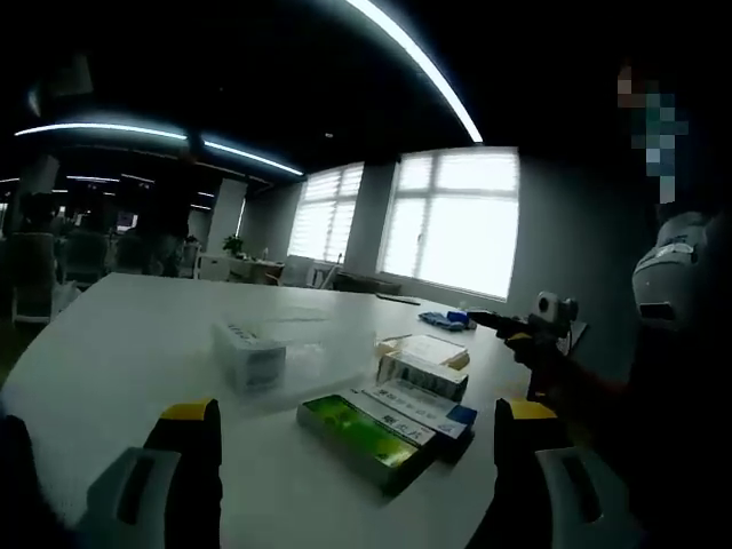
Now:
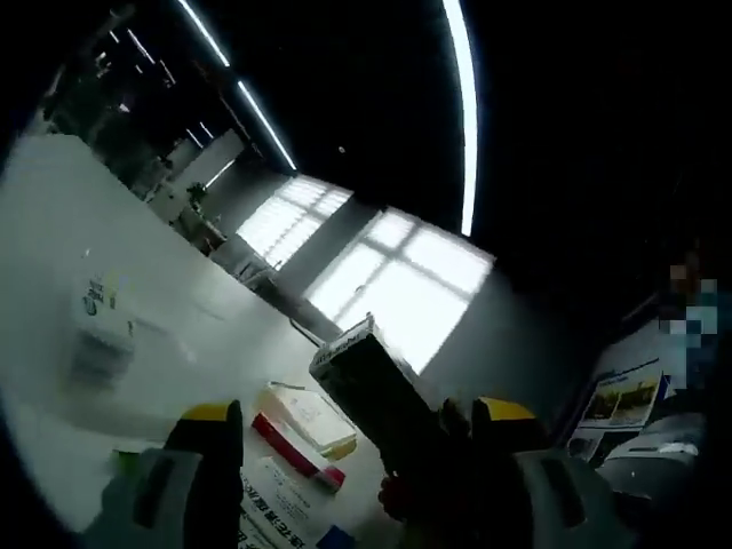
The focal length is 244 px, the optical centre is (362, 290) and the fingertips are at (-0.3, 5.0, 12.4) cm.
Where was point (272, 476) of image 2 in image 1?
[404, 386]
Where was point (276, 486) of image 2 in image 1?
[408, 391]
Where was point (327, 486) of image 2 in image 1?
[456, 384]
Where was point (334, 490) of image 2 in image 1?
[463, 385]
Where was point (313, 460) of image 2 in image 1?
[438, 373]
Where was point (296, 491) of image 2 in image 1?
[425, 391]
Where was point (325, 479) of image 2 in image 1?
[453, 381]
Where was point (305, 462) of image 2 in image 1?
[432, 376]
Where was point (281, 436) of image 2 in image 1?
[408, 364]
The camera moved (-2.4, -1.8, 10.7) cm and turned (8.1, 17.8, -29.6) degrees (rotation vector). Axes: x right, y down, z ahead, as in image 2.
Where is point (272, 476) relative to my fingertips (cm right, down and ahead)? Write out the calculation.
Same point in image 1: (404, 386)
Lens distortion: too large to triangulate
Depth by eye ≈ 16.1 cm
Right of the camera ≈ -8.1 cm
Down from the camera ≈ 16.7 cm
From the fingertips = (right, down, depth) - fingertips = (-8.1, 16.7, 16.1) - (-0.3, 5.0, 12.4) = (-7.8, 11.7, 3.7) cm
Between the fingers? no
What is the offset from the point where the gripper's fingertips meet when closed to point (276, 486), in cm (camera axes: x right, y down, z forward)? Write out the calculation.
Same point in image 1: (408, 391)
Lens distortion: too large to triangulate
Depth by eye ≈ 15.1 cm
Right of the camera ≈ -7.5 cm
Down from the camera ≈ 17.1 cm
From the fingertips = (right, down, depth) - fingertips = (-7.5, 17.1, 15.1) - (-0.3, 5.0, 12.4) = (-7.2, 12.1, 2.7) cm
Between the fingers? no
